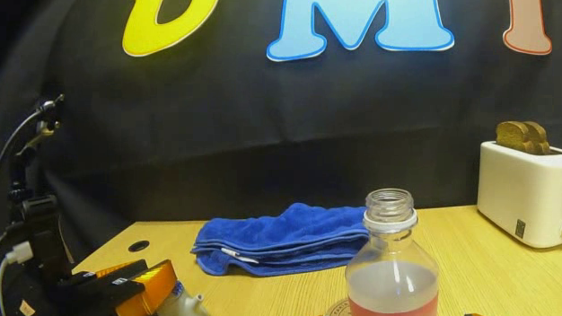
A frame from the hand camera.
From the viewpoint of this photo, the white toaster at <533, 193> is 296 millimeters away.
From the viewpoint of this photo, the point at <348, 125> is 565 millimeters away.
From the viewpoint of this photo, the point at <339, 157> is 581 millimeters away.
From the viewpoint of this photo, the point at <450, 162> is 519 millimeters away.
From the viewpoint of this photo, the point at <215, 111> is 637 millimeters away.
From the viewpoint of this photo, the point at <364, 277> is 142 millimeters away.
